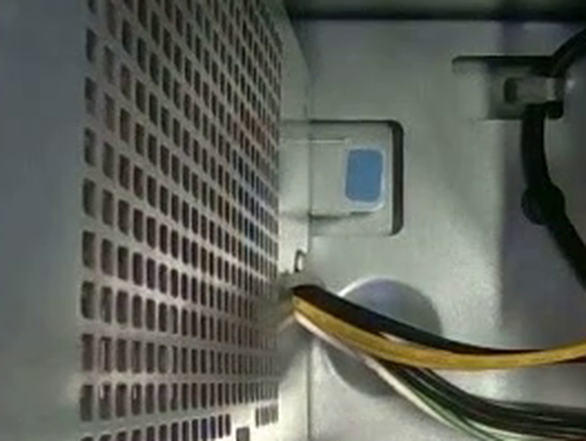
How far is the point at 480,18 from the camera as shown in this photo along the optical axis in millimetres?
211

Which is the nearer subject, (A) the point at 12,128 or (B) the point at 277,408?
(A) the point at 12,128

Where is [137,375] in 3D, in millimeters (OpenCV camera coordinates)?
(-15, 15, 86)

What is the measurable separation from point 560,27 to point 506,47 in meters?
0.013

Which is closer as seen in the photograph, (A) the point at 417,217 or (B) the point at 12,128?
(B) the point at 12,128

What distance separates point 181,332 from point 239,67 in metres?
0.049

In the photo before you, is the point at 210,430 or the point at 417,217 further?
the point at 417,217

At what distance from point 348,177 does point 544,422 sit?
0.072 m

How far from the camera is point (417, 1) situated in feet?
0.669

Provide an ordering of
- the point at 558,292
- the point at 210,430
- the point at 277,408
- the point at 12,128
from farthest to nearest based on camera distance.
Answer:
the point at 558,292 → the point at 277,408 → the point at 210,430 → the point at 12,128

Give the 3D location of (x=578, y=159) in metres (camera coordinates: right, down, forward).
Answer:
(0.066, -0.015, 0.202)

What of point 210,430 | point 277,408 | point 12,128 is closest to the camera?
point 12,128

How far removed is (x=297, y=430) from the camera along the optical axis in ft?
0.599

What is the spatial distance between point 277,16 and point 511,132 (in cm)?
6.6

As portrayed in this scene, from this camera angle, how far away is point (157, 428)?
0.091 m

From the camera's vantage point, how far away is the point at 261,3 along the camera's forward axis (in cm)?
15.6

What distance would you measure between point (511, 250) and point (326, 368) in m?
0.051

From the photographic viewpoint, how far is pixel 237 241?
0.132 meters

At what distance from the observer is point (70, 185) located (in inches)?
2.84

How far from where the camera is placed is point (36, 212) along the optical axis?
6.6 cm

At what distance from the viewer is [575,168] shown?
20.1 cm

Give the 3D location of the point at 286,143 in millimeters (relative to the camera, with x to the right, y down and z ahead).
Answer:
(-1, -14, 177)

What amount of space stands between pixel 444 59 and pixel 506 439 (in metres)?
0.090
